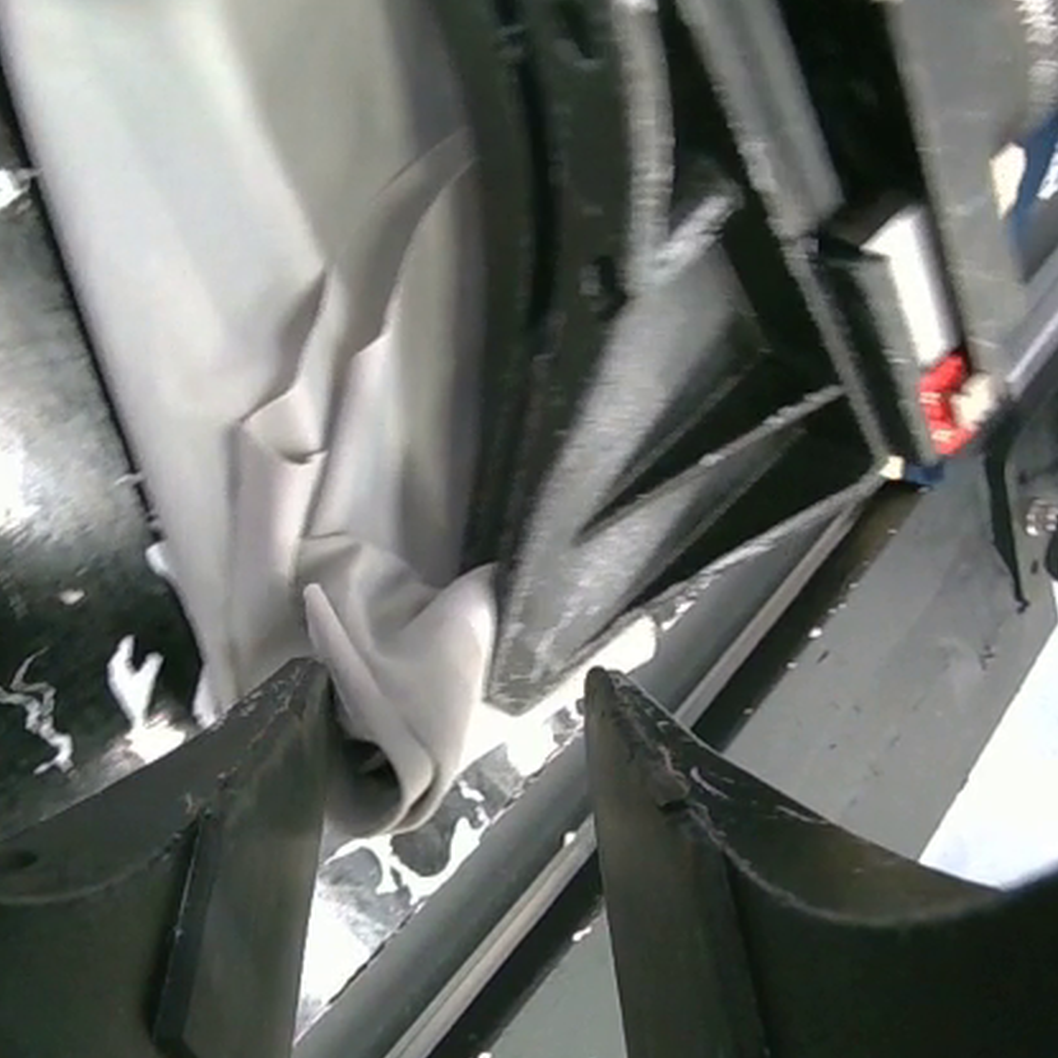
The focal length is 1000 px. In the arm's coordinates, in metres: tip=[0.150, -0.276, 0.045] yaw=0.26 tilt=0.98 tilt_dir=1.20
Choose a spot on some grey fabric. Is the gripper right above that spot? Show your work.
Grey fabric: at (243, 108)
Where the gripper would land: (381, 668)
Offset right in the image ≈ -0.016 m
Offset up in the image ≈ 0.089 m
Image right, in the arm's axes = (cos(yaw), sin(yaw)) = (cos(0.26), sin(0.26)) = (0.966, 0.257)
Image up, in the arm's axes = (-sin(yaw), cos(yaw)) = (-0.257, 0.966)
Move = offset right * image right + offset up * image up = -0.016 * (0.966, 0.257) + 0.089 * (-0.257, 0.966) = (-0.038, 0.082) m
Target = tip + move = (0.150, -0.276) + (-0.038, 0.082) = (0.112, -0.194) m
Length of the move = sqrt((-0.038)^2 + 0.082^2) = 0.090 m
Lined up (within 0.02 m)? 0.090 >= 0.02, so no
